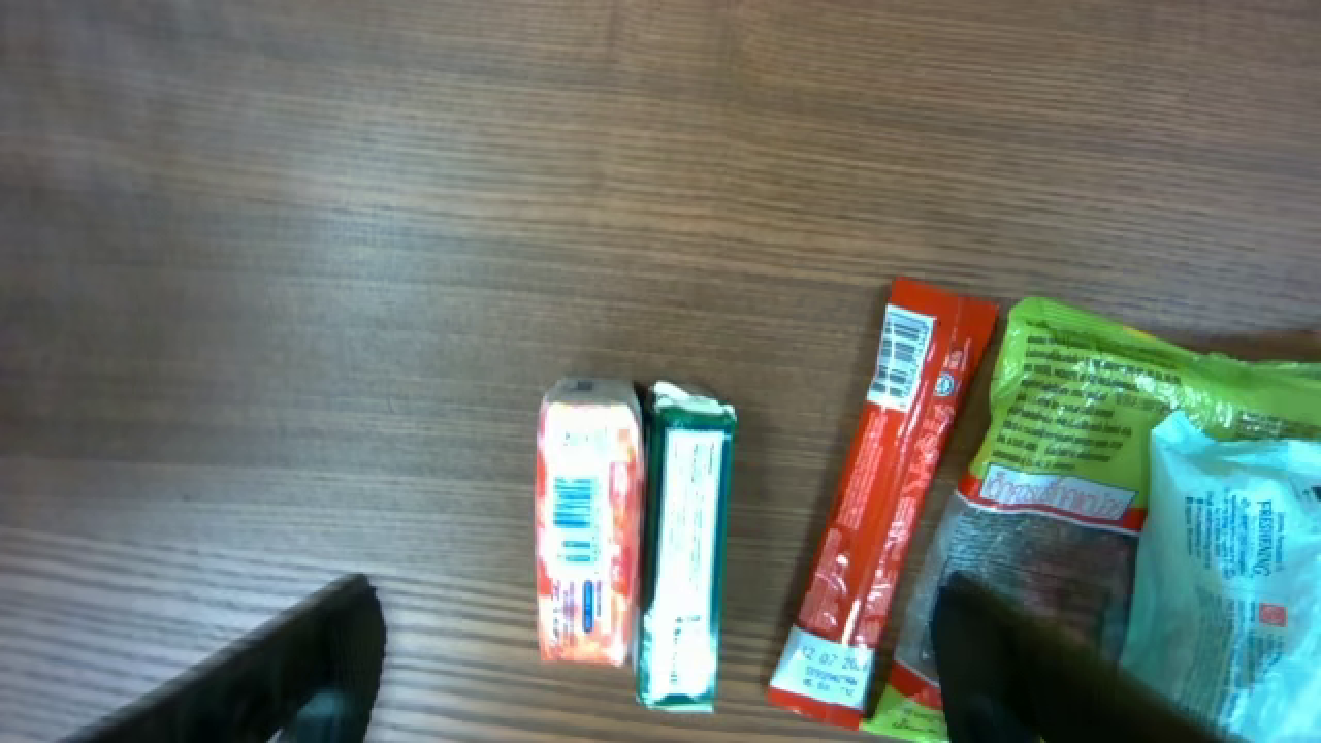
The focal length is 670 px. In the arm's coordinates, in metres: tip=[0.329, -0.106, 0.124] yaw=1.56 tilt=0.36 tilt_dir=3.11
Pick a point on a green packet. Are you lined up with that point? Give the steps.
Green packet: at (690, 426)
Where the gripper would land: (654, 456)
Error right in the picture ~ 0.010 m
Error up in the picture ~ 0.009 m
Picture right, in the arm's axes = (cos(yaw), sin(yaw)) = (cos(1.56), sin(1.56)) = (0.011, 1.000)
Picture up, in the arm's axes = (-sin(yaw), cos(yaw)) = (-1.000, 0.011)
Move = error right * picture right + error up * picture up = 0.010 * (0.011, 1.000) + 0.009 * (-1.000, 0.011) = (-0.009, 0.010) m
Target = tip + move = (0.329, -0.106) + (-0.009, 0.010) = (0.320, -0.096) m
Distance to move = sqrt((-0.009)**2 + 0.010**2) = 0.013 m
Lined up (within 0.02 m)? 0.013 < 0.02, so yes
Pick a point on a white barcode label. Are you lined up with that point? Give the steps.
White barcode label: at (905, 333)
Where the gripper would land: (654, 456)
Error right in the picture ~ 0.082 m
Error up in the picture ~ 0.036 m
Picture right, in the arm's axes = (cos(yaw), sin(yaw)) = (cos(1.56), sin(1.56)) = (0.011, 1.000)
Picture up, in the arm's axes = (-sin(yaw), cos(yaw)) = (-1.000, 0.011)
Move = error right * picture right + error up * picture up = 0.082 * (0.011, 1.000) + 0.036 * (-1.000, 0.011) = (-0.035, 0.082) m
Target = tip + move = (0.329, -0.106) + (-0.035, 0.082) = (0.294, -0.024) m
Distance to move = sqrt((-0.035)**2 + 0.082**2) = 0.089 m
Lined up (within 0.02 m)? 0.089 >= 0.02, so no
